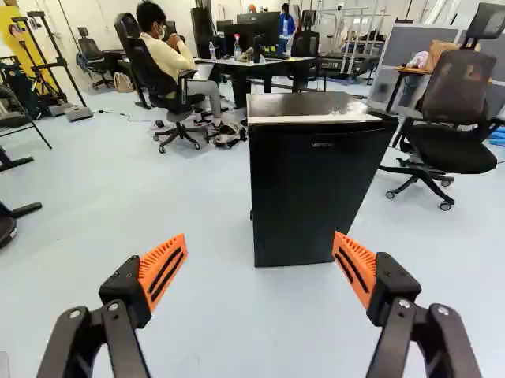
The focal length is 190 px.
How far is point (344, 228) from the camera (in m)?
0.881
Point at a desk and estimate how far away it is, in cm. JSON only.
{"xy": [269, 64], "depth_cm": 186.2}
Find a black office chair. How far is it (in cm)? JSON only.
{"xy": [453, 98], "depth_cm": 125.3}
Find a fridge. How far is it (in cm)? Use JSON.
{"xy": [316, 189], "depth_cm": 71.1}
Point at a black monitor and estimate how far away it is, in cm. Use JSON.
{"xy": [243, 35], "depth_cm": 203.7}
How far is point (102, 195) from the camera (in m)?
1.572
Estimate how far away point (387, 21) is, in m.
5.154
